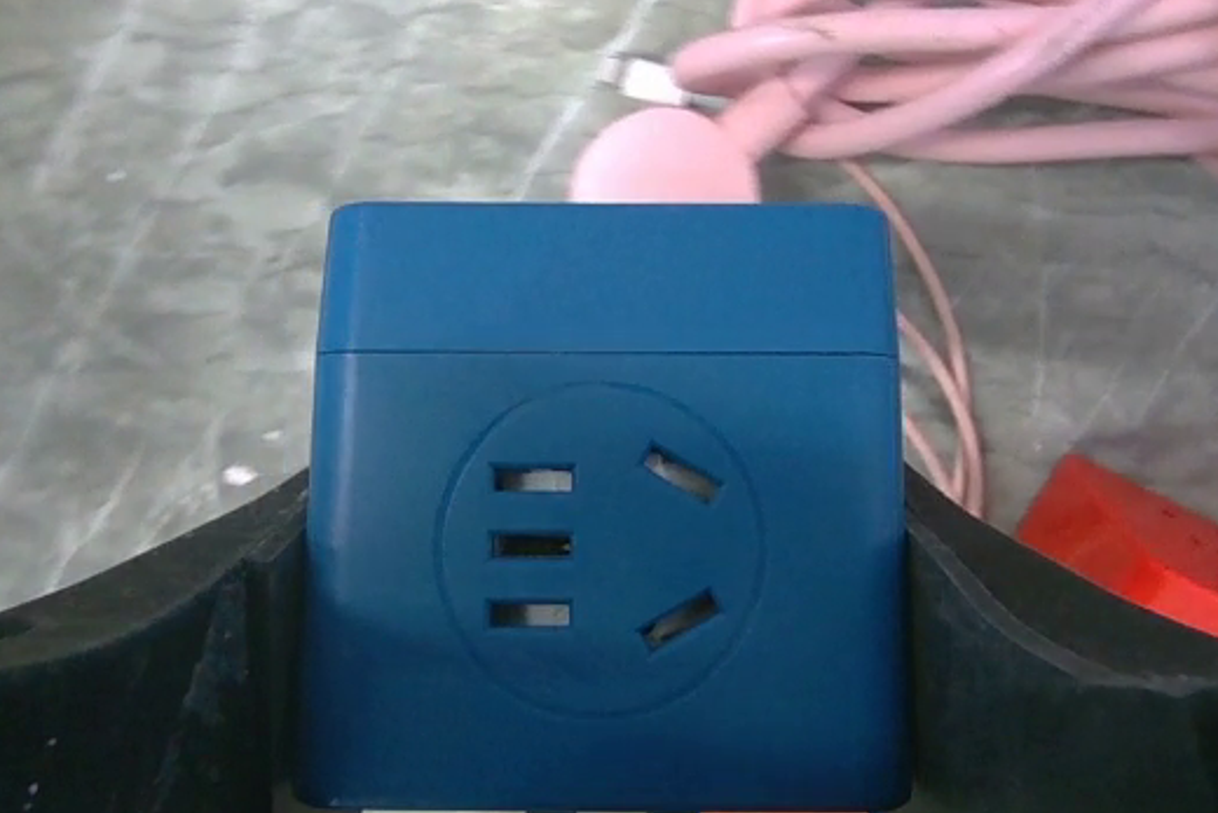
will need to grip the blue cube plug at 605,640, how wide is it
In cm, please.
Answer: 5.5 cm
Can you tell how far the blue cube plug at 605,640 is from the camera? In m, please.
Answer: 0.093 m
